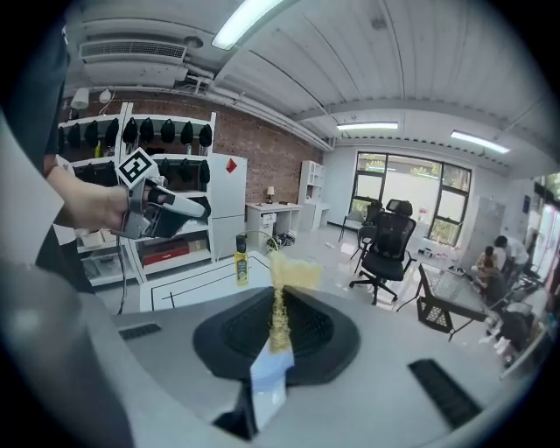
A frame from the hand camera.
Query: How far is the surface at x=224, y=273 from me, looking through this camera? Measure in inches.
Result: 21.7 in
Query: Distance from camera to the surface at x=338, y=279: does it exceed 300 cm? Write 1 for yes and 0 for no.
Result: 0
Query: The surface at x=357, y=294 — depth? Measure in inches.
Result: 55.4 in
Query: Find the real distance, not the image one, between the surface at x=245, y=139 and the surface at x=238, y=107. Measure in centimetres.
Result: 61.3 cm
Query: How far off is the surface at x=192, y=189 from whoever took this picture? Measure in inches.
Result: 68.8 in
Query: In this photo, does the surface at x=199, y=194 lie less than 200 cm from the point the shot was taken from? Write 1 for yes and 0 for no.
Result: 1
